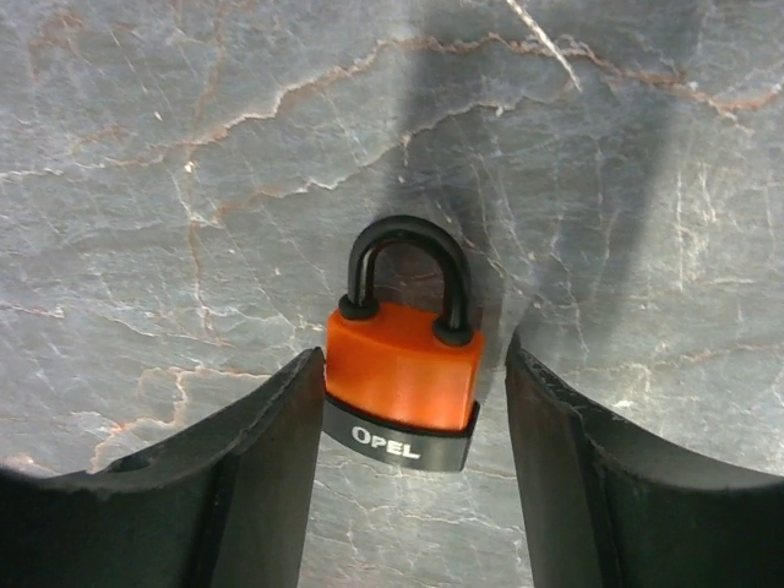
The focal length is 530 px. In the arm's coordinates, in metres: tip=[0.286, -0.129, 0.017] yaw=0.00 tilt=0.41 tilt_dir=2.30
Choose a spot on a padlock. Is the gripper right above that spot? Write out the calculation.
Padlock: pixel (404, 352)
Going straight down, the gripper lands at: (415, 361)
Offset right in the image ~ 0.000 m
Offset up in the image ~ 0.012 m
Image right, in the arm's axes = (cos(yaw), sin(yaw)) = (cos(0.00), sin(0.00)) = (1.000, 0.000)
Image up, in the arm's axes = (-sin(yaw), cos(yaw)) = (0.000, 1.000)
Move = offset right * image right + offset up * image up = 0.000 * (1.000, 0.000) + 0.012 * (0.000, 1.000) = (0.000, 0.012) m
Goal = tip + move = (0.286, -0.129) + (0.000, 0.012) = (0.286, -0.117) m
Length of the move = sqrt(0.000**2 + 0.012**2) = 0.012 m
Lined up (within 0.02 m)? 0.012 < 0.02, so yes
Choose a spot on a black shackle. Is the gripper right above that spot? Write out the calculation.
Black shackle: pixel (404, 229)
Going straight down, the gripper lands at: (415, 361)
Offset right in the image ~ -0.003 m
Offset up in the image ~ 0.040 m
Image right, in the arm's axes = (cos(yaw), sin(yaw)) = (cos(0.00), sin(0.00)) = (1.000, 0.000)
Image up, in the arm's axes = (-sin(yaw), cos(yaw)) = (0.000, 1.000)
Move = offset right * image right + offset up * image up = -0.003 * (1.000, 0.000) + 0.040 * (0.000, 1.000) = (-0.003, 0.040) m
Goal = tip + move = (0.286, -0.129) + (-0.003, 0.040) = (0.283, -0.089) m
Length of the move = sqrt((-0.003)**2 + 0.040**2) = 0.040 m
Lined up (within 0.02 m)? 0.040 >= 0.02, so no
